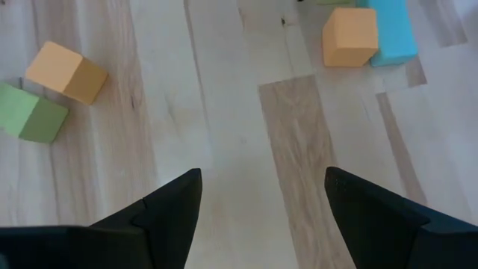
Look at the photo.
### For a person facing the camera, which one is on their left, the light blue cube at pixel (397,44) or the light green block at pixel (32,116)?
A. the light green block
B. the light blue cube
B

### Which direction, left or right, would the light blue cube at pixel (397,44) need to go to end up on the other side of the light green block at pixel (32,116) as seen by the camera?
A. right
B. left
B

